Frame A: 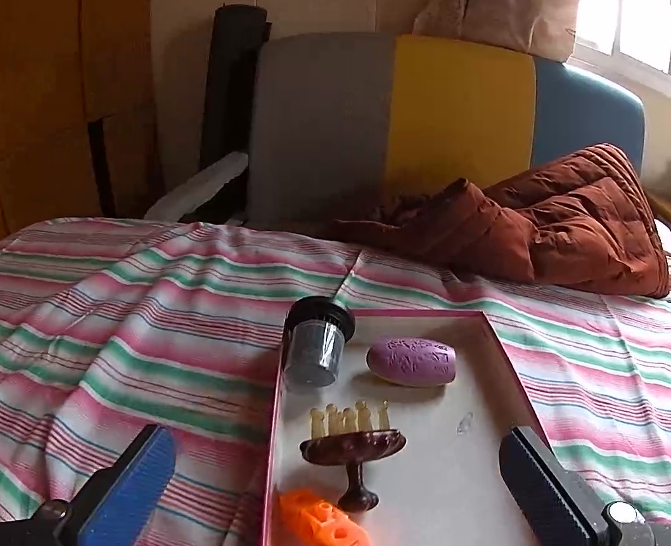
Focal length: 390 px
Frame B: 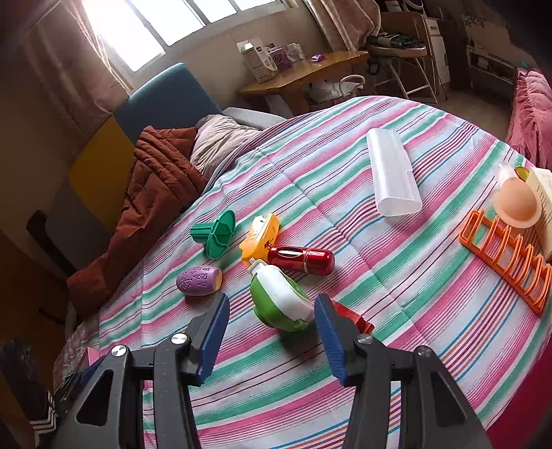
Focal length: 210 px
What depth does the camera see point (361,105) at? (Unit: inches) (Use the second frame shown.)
Approx. 14.4 in.
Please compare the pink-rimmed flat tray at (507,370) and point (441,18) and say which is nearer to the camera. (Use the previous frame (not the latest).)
The pink-rimmed flat tray at (507,370).
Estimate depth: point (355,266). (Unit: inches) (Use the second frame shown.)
Approx. 7.9 in.
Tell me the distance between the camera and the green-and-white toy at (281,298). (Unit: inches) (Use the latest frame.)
Approx. 6.4 in.
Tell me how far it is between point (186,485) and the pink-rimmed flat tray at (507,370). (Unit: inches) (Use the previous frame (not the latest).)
Approx. 10.5 in.
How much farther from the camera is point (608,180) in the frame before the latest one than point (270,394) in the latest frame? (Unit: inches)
16.5 in.
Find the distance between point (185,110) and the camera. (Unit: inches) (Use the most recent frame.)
Approx. 28.0 in.
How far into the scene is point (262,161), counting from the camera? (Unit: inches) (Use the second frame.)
Approx. 15.1 in.
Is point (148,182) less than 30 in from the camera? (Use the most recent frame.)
Yes.
